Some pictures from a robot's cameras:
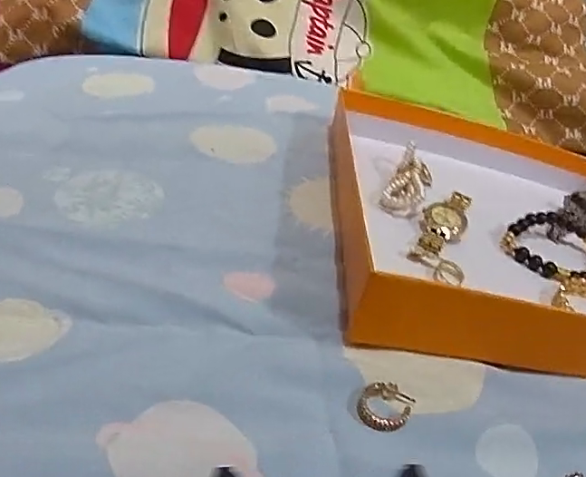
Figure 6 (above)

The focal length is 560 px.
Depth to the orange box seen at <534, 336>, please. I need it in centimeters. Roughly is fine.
19 cm
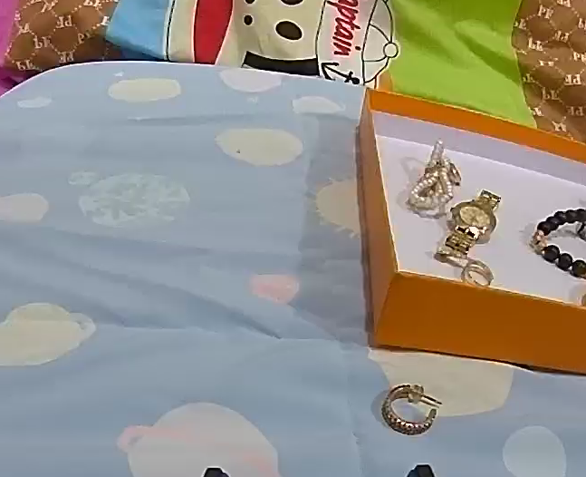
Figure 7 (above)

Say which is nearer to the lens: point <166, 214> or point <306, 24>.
point <166, 214>
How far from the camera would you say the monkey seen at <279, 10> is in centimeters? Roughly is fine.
48 cm
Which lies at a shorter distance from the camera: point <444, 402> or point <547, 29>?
point <444, 402>
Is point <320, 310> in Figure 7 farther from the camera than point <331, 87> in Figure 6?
no
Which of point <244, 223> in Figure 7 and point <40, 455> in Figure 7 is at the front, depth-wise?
point <40, 455> in Figure 7
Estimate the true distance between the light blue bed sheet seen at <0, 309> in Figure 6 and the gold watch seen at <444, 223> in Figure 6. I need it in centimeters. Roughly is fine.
21 cm
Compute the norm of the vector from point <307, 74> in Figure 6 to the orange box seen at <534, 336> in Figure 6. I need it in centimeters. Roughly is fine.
36 cm
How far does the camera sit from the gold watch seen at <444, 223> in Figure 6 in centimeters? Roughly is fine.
27 cm
